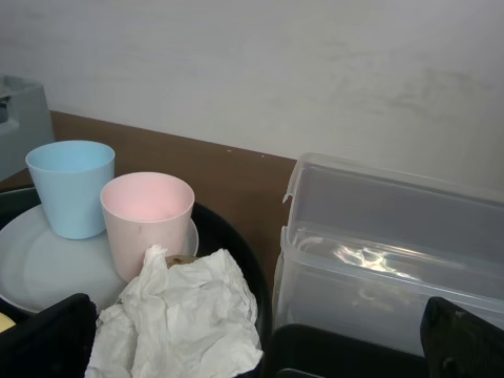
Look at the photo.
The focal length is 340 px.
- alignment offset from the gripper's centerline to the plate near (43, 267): 20.0 centimetres left and 12.7 centimetres down.
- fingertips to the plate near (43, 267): 29.9 centimetres.
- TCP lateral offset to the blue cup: 17.5 centimetres left.
